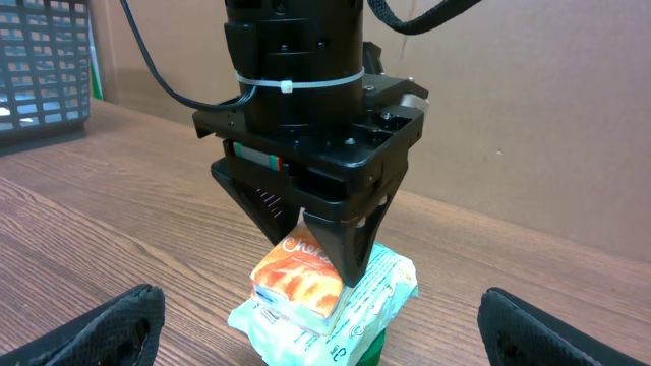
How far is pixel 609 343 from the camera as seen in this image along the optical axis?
1.132 feet

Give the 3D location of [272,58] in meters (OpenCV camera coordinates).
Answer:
(-0.019, -0.046, 0.122)

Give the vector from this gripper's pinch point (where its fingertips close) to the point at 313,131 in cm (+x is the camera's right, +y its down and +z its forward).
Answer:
(-0.3, -5.6, 4.2)

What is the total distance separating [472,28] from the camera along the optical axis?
1.654 feet

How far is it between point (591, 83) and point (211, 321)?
580mm

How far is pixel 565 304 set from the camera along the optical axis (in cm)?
39.0

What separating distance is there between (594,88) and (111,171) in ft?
2.463

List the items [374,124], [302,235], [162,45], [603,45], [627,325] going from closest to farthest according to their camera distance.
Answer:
[374,124] → [302,235] → [627,325] → [603,45] → [162,45]

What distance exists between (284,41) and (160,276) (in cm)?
31.6

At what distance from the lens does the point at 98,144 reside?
634mm

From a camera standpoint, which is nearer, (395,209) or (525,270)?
(525,270)

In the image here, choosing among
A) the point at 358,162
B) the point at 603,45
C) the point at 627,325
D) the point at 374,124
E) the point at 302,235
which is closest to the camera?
the point at 358,162

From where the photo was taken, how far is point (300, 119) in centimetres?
13.4

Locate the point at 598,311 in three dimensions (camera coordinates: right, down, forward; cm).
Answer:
(32.7, 15.4, 38.7)

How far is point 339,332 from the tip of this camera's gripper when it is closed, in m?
0.107

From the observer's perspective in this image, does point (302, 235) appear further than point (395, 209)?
No

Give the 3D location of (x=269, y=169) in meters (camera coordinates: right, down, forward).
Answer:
(-0.024, -0.006, 0.146)

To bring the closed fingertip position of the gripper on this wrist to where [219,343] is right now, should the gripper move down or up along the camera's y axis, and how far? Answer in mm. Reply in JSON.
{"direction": "down", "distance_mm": 106}

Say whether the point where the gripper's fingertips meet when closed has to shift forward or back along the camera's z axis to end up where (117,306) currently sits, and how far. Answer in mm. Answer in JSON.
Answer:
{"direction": "back", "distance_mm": 18}

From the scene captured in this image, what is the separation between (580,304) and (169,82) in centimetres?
89.6

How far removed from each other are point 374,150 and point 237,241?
13.06 inches

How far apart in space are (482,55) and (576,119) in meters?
0.167

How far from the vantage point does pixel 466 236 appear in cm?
50.6

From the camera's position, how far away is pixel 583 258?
1.617 ft

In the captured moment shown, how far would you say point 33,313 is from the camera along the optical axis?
288 mm

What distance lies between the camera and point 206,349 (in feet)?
0.916

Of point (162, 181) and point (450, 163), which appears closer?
point (162, 181)
